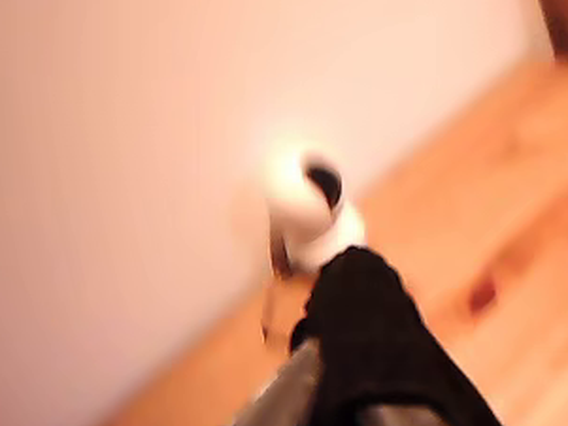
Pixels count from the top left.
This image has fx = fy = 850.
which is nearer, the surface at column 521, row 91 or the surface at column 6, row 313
The surface at column 6, row 313.
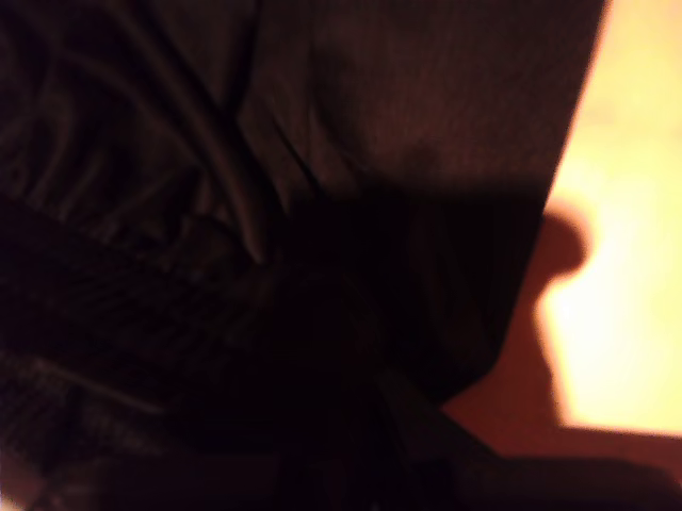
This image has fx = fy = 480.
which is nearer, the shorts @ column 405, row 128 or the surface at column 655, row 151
The surface at column 655, row 151.
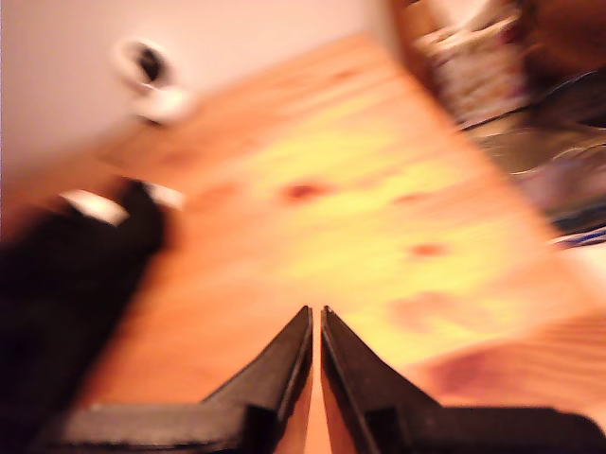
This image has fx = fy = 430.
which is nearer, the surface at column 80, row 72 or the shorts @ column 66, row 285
The shorts @ column 66, row 285.
